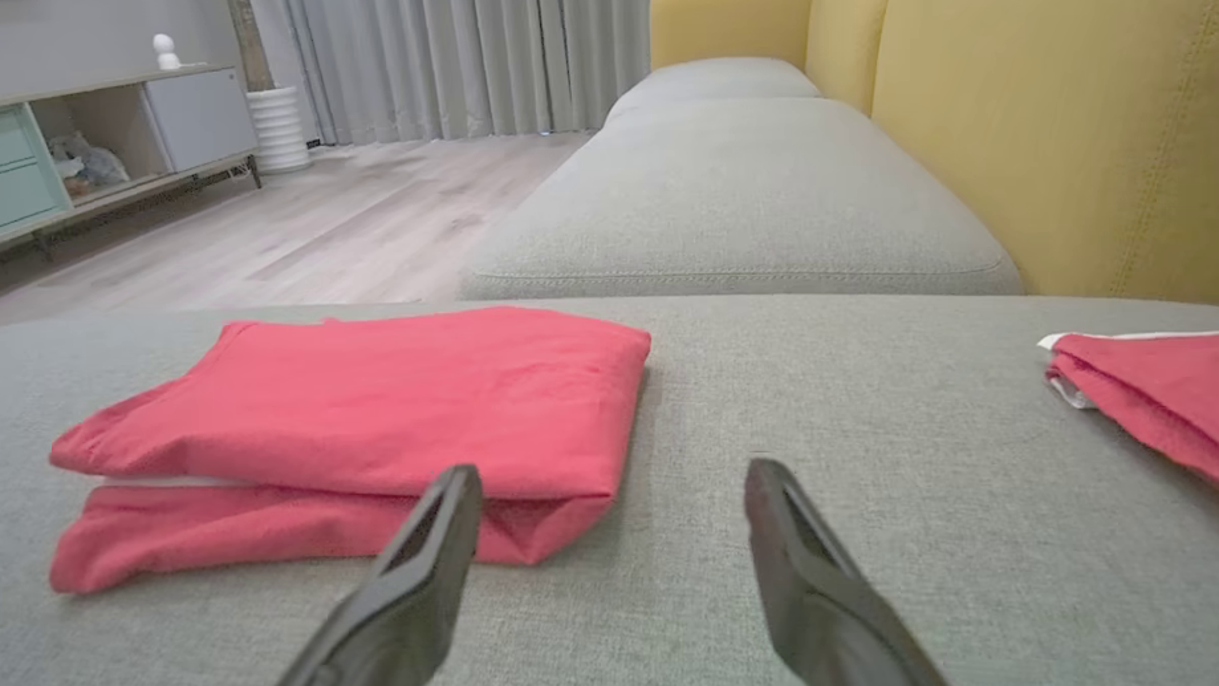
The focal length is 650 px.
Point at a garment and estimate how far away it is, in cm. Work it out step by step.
Location: (269, 459)
Edges: (56, 464), (631, 426)
Apparent size = √((631 − 56)² + (464 − 426)²) = 576 px
True size ≈ 21.5 cm
Depth = focal length × true size ÷ apparent size = 650 × 21.5 ÷ 576 = 24.3 cm
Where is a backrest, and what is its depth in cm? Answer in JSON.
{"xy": [1166, 64], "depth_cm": 44.9}
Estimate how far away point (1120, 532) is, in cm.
22.0
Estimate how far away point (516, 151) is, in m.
3.07
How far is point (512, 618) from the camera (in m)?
0.21
